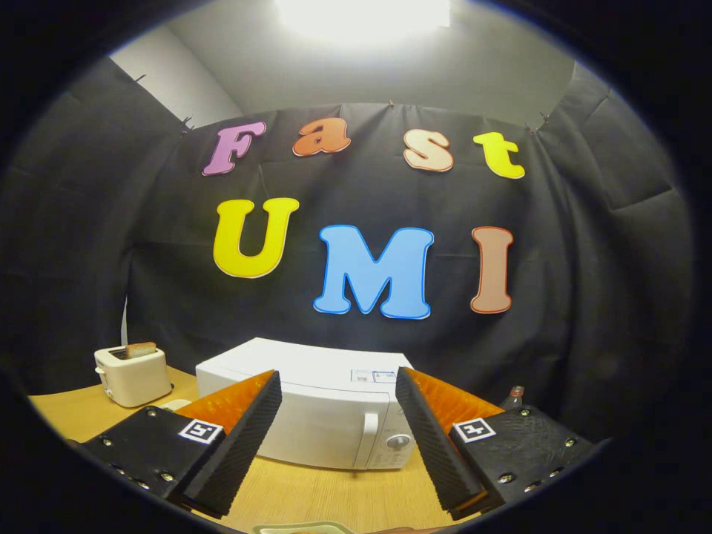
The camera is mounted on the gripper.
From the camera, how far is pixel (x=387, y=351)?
It's 63.7 cm away.

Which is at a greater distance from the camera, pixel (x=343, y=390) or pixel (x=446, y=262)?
My answer is pixel (x=446, y=262).

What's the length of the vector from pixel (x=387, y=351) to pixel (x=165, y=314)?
They're about 81.6 cm apart.

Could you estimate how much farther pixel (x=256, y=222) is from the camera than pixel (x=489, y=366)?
15.9 cm farther.

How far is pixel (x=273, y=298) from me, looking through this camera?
It's 69.8 cm away.

